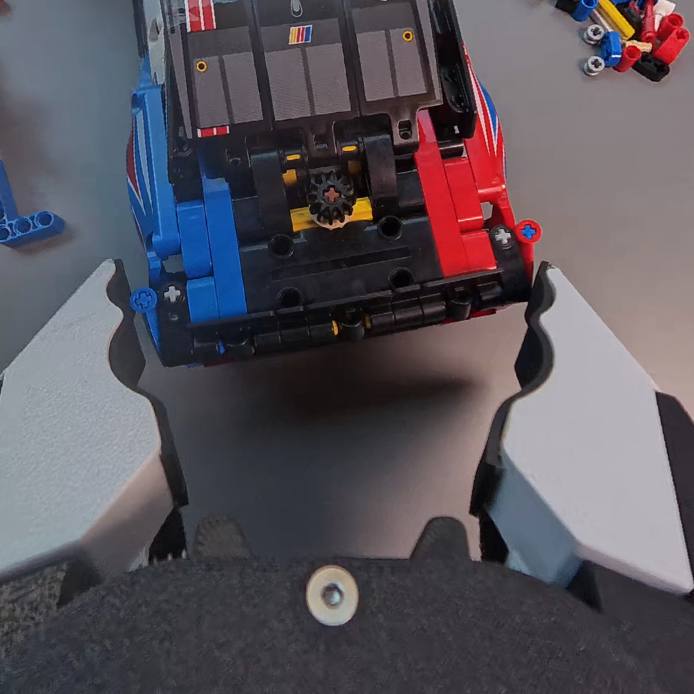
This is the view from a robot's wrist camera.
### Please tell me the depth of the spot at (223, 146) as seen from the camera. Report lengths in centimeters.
11.3 centimeters

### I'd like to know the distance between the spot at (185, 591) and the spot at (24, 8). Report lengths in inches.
9.6 inches

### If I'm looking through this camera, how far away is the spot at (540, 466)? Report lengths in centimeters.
7.2 centimeters

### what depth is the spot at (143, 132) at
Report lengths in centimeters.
12.3 centimeters

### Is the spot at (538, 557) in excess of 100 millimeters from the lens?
nope

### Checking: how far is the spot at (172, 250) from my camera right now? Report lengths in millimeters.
121 millimeters

